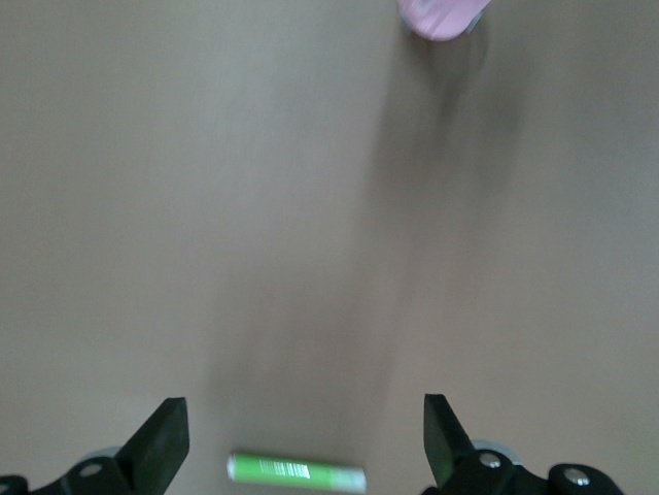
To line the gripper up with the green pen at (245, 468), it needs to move 0.071 m to the left.
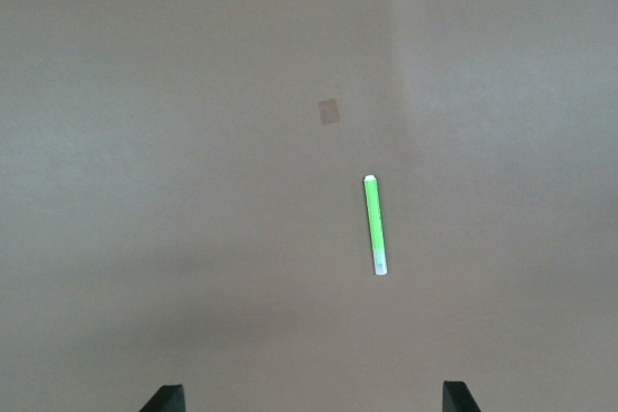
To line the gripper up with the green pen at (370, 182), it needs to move 0.045 m to the right.
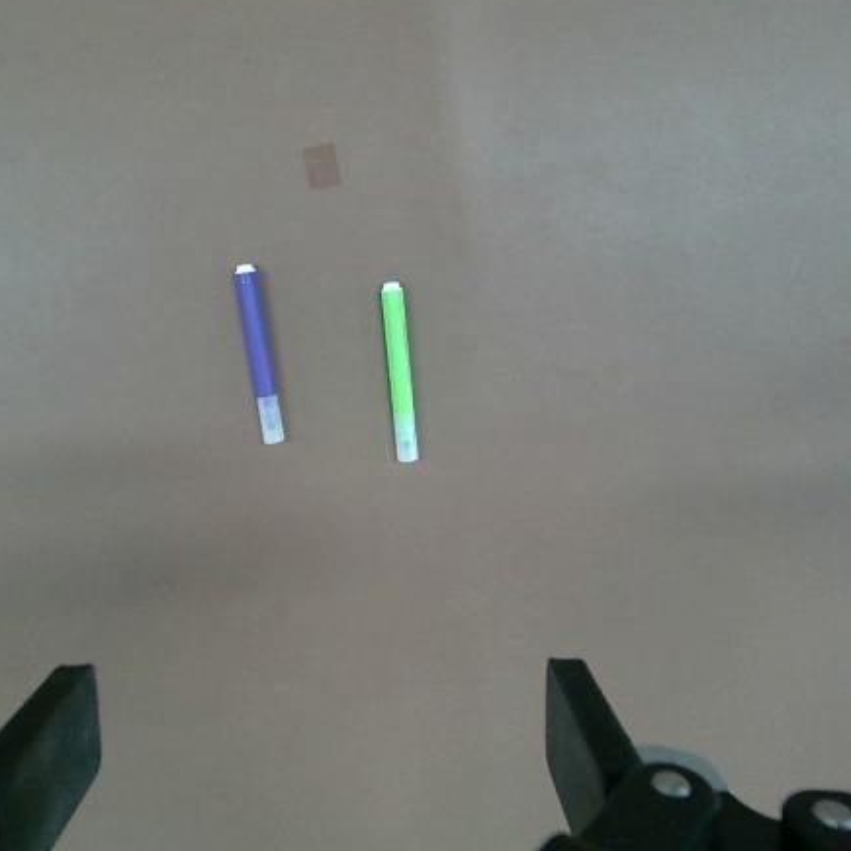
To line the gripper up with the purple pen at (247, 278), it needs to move 0.082 m to the left.
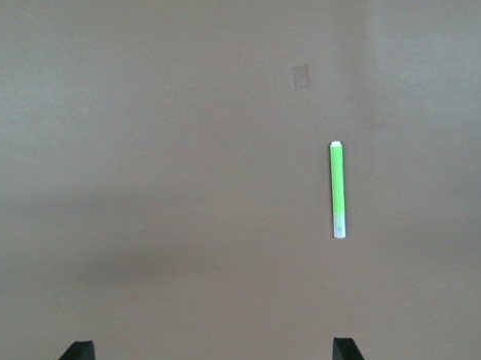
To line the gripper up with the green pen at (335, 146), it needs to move 0.136 m to the right.
